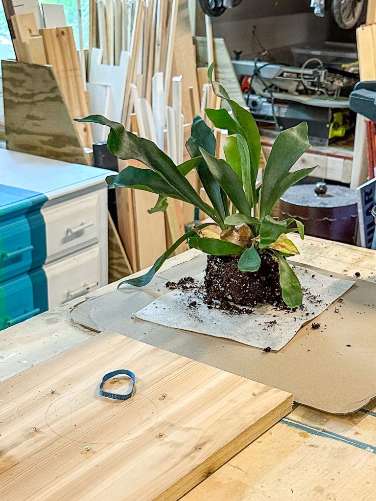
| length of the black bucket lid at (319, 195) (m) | 0.24 |
